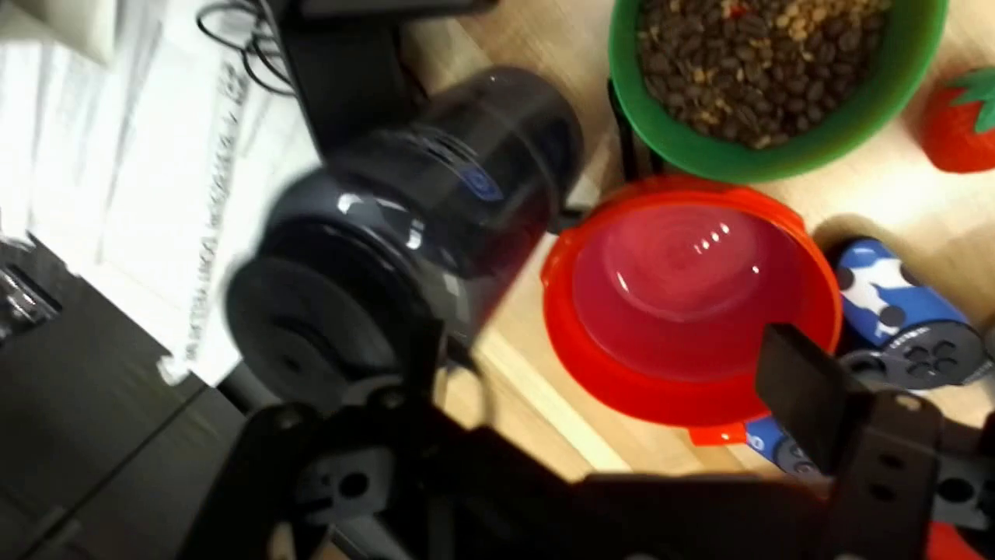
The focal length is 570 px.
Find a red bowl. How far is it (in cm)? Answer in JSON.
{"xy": [684, 341], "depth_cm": 34.7}
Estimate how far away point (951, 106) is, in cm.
24.7
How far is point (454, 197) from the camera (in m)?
0.202
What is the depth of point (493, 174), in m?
0.225
